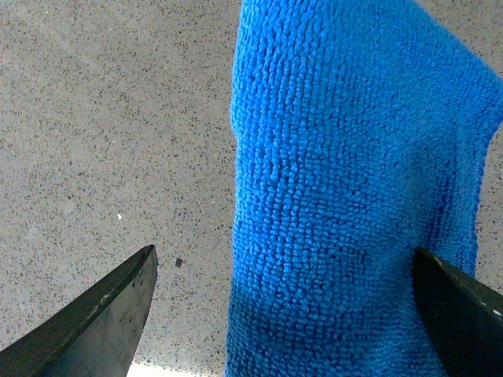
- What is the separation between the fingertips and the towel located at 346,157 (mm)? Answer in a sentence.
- The separation between the fingertips and the towel located at 346,157 measures 39 mm.
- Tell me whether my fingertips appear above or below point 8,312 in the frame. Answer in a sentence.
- The fingertips appear above point 8,312 in the frame.
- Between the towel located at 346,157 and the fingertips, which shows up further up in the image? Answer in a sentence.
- The towel located at 346,157 is further up in the image.
